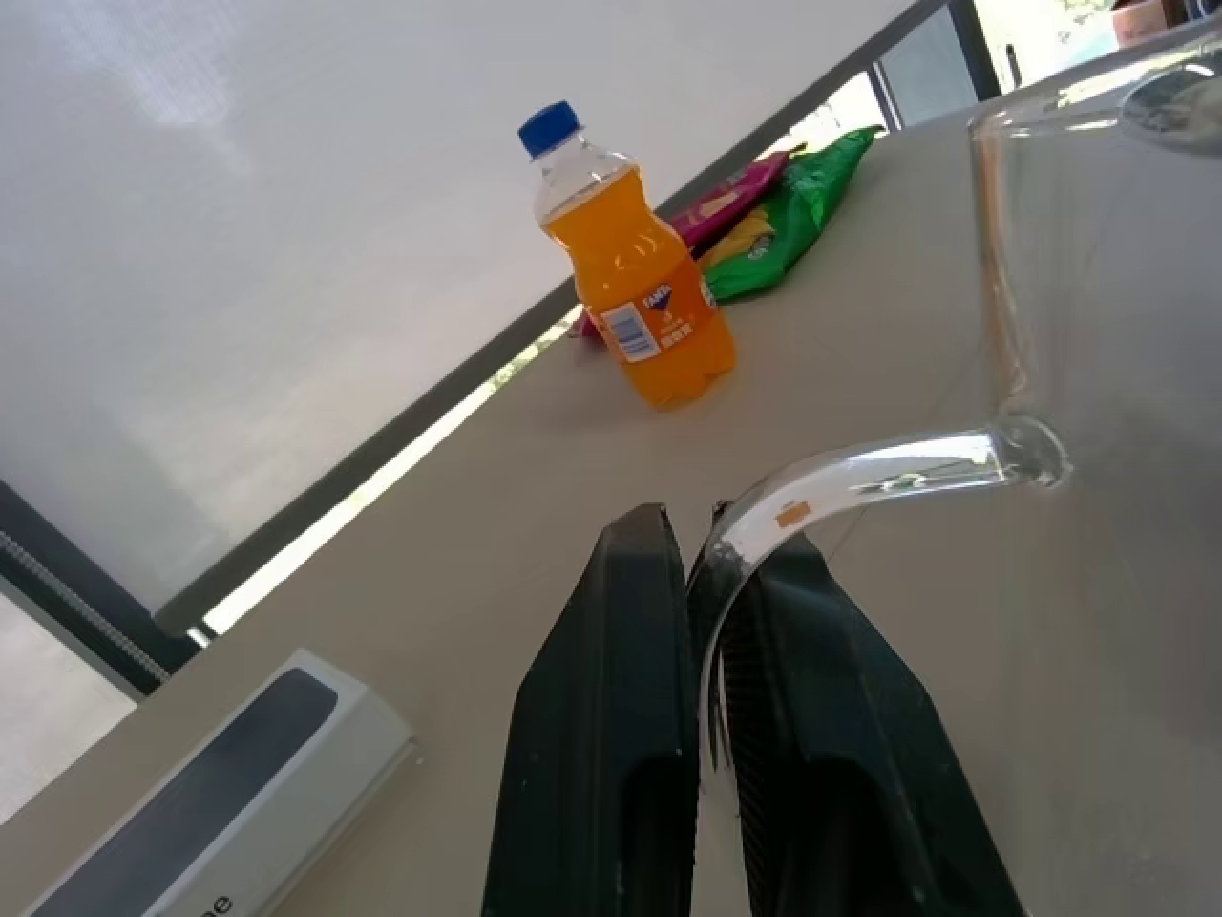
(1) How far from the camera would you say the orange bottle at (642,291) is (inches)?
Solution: around 14.6 in
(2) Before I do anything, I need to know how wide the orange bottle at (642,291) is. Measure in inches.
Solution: around 2.1 in
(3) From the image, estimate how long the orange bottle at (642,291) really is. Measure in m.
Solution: around 0.157 m
